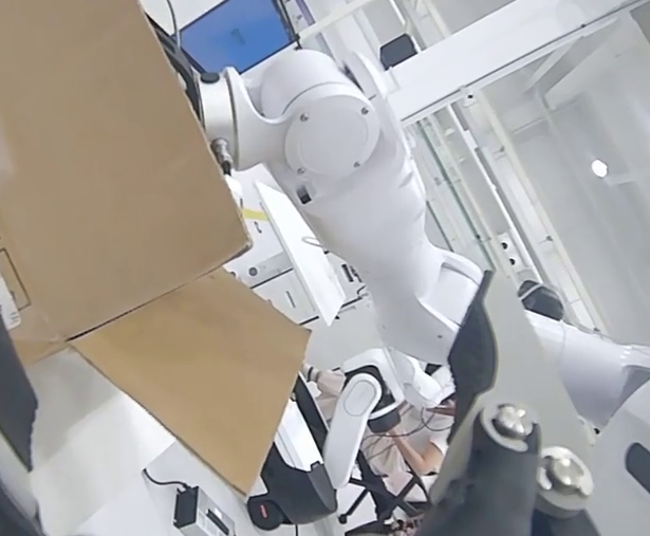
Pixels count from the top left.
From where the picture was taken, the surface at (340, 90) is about 0.359 metres away.
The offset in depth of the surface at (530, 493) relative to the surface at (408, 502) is -2.598 metres.
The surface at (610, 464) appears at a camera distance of 0.452 metres.
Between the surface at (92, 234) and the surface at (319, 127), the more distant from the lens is the surface at (319, 127).
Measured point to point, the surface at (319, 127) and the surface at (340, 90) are 0.029 metres apart.
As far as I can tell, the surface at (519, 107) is 6.794 metres from the camera.
